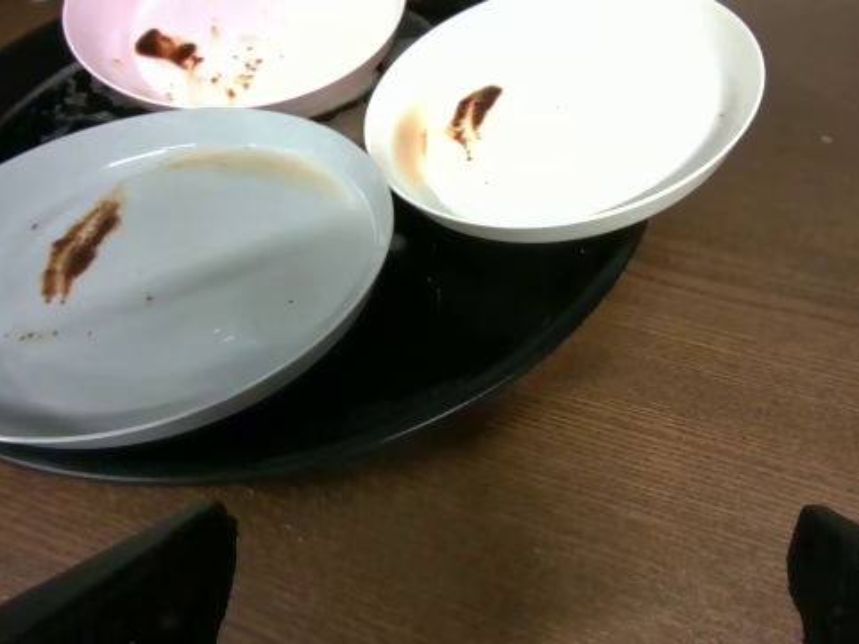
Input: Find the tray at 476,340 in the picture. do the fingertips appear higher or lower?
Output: lower
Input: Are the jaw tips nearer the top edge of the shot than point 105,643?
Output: yes
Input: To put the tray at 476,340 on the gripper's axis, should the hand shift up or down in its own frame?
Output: down
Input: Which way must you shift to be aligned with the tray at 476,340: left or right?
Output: left
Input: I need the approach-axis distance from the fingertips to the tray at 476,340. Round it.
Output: 13 cm
